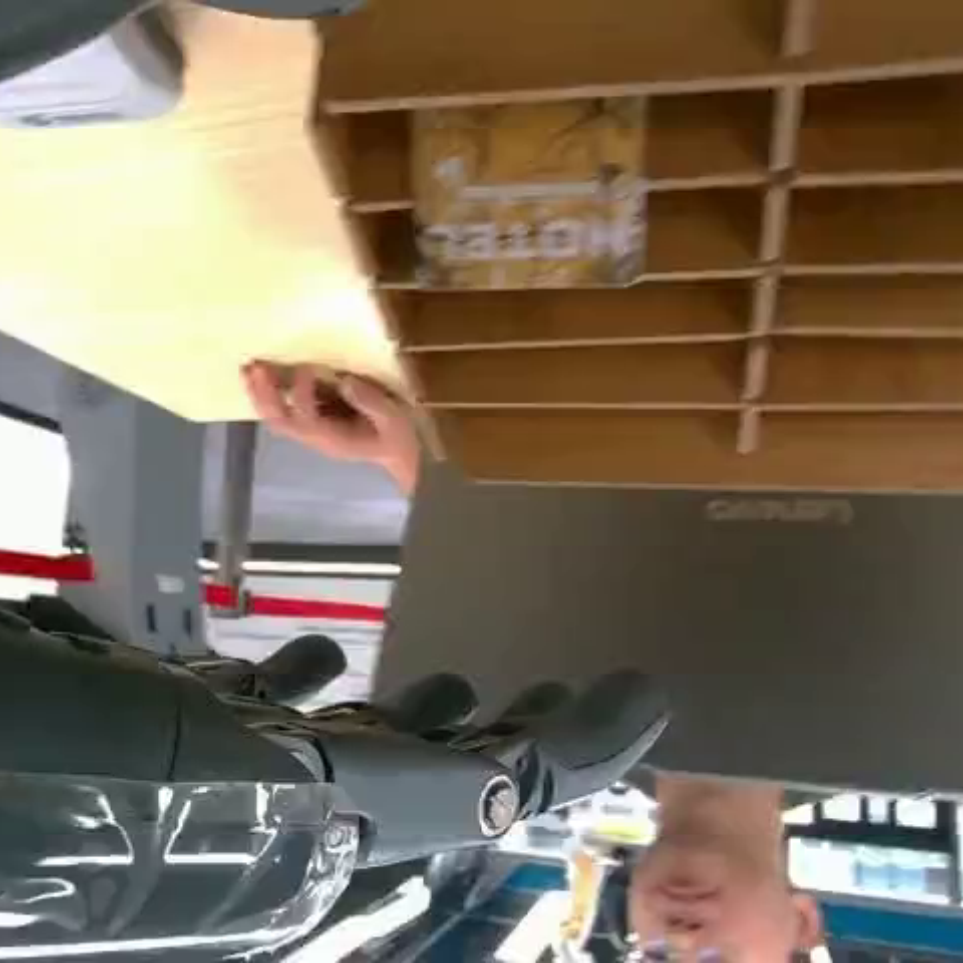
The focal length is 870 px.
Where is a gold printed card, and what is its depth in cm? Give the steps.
Position in the image: (526, 191)
Opposite edges: (414, 197), (647, 190)
Size in the image = √((647 − 414)² + (197 − 190)²) = 233 px
Physical size ≈ 5.8 cm
Distance from the camera = focal length × physical size ÷ size in the image = 870 × 5.8 ÷ 233 = 21.7 cm
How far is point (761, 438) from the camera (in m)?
0.286
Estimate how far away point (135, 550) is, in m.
1.466
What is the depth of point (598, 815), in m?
2.051
